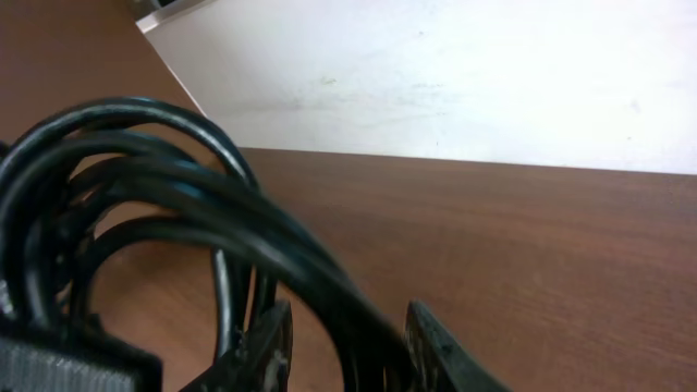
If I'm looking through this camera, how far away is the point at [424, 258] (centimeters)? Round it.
It's about 49 centimeters away.
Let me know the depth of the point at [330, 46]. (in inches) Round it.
Around 23 inches.
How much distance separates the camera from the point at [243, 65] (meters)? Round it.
Its depth is about 0.77 meters.
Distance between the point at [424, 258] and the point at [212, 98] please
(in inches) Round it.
They're about 29 inches apart.
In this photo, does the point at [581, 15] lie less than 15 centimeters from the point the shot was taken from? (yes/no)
No.
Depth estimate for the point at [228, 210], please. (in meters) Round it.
Its depth is about 0.09 meters.
